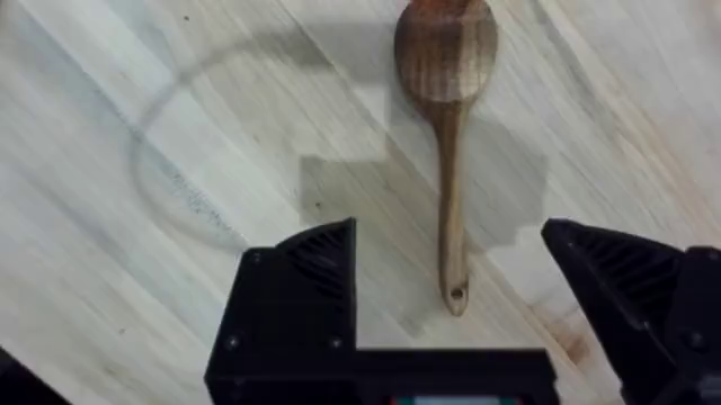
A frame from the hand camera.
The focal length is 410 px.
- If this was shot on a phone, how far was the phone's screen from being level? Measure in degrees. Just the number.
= 11
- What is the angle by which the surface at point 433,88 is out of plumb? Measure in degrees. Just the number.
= 87
